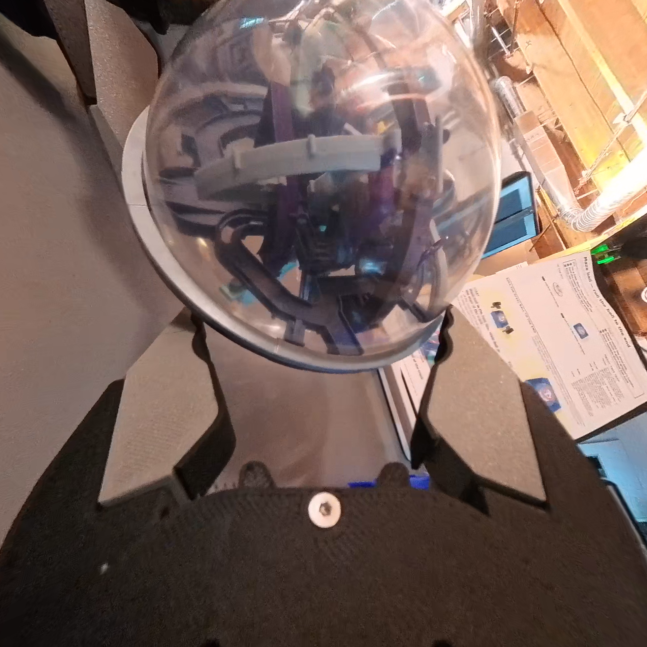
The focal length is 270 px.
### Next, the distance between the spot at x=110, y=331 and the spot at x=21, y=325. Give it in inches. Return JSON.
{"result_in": 1.4}

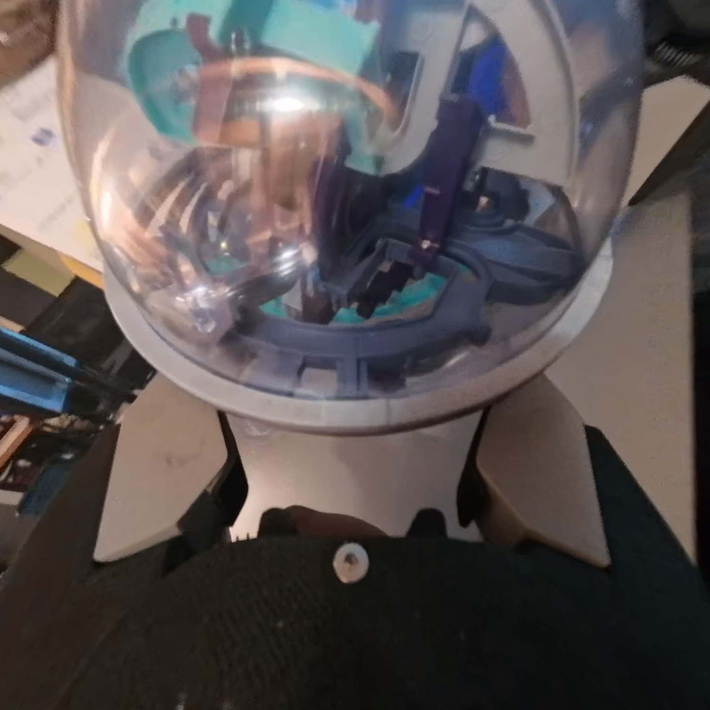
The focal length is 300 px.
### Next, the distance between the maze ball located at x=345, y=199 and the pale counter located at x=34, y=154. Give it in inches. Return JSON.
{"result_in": 23.4}

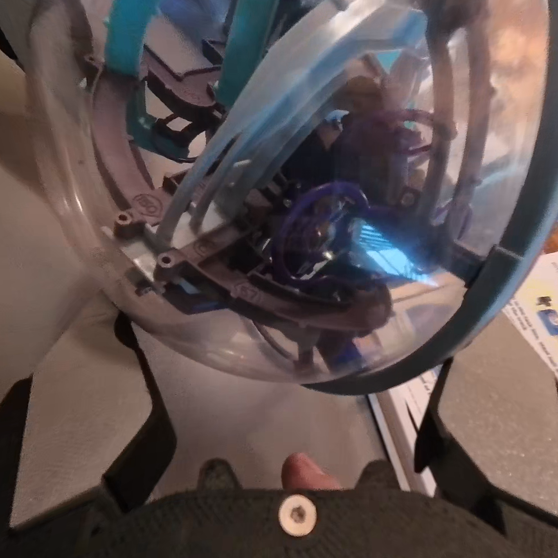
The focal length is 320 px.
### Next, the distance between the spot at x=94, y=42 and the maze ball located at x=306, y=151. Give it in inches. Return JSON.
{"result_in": 2.3}

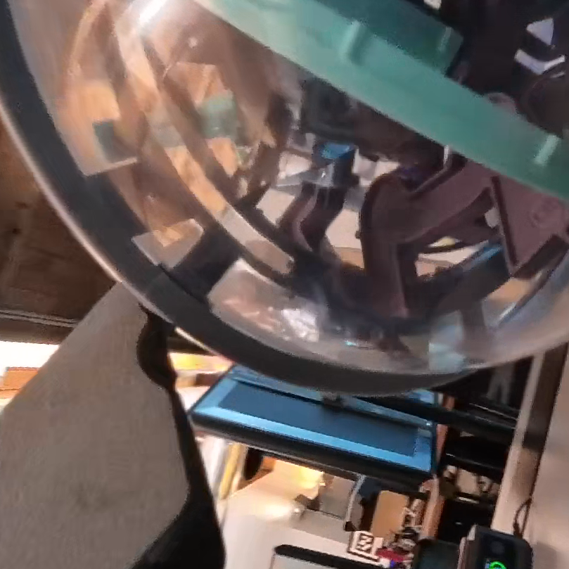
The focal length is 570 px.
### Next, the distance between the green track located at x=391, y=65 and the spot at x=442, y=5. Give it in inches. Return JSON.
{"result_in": 1.0}

